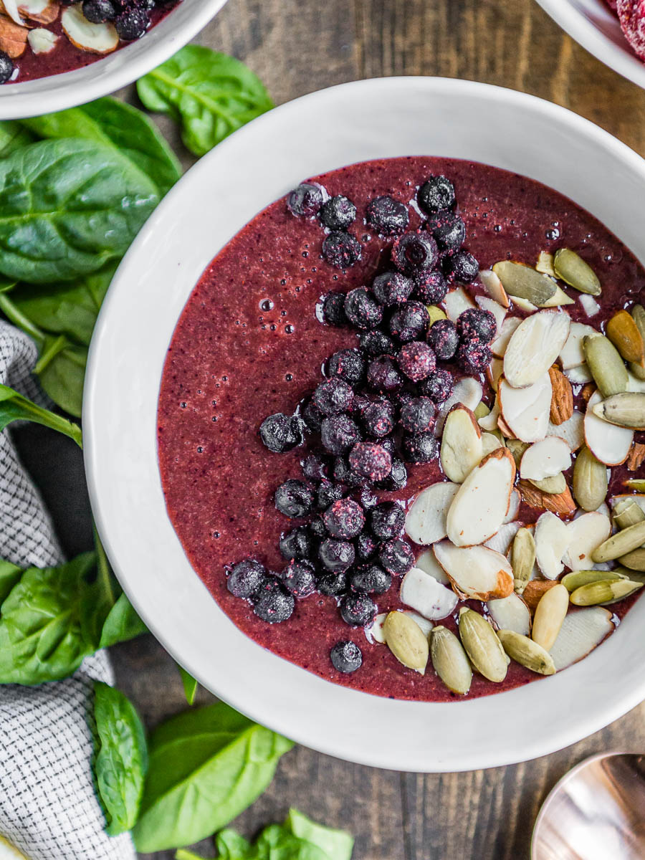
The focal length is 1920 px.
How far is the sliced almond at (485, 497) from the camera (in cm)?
43.2
